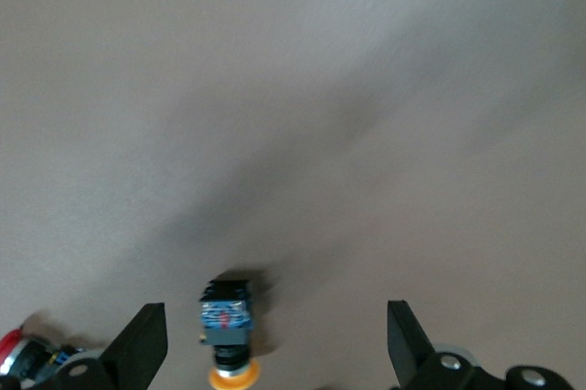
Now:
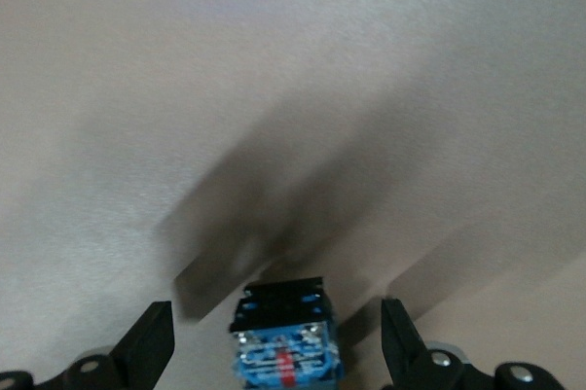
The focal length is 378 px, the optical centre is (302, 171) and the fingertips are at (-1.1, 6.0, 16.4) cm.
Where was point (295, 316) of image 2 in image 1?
[231, 297]
